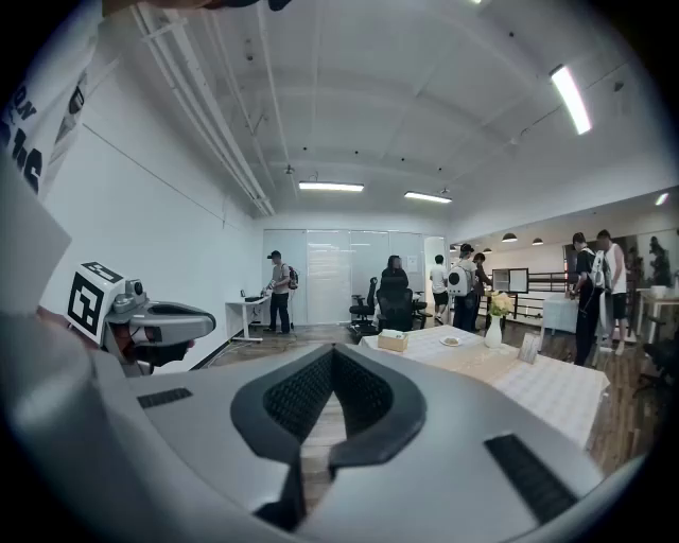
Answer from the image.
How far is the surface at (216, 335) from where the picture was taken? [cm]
212 centimetres

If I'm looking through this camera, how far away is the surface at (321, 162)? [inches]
120 inches

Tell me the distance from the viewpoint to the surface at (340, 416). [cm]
112 centimetres

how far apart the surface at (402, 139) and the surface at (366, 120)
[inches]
34 inches

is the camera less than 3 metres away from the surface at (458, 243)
no

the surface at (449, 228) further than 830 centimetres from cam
no

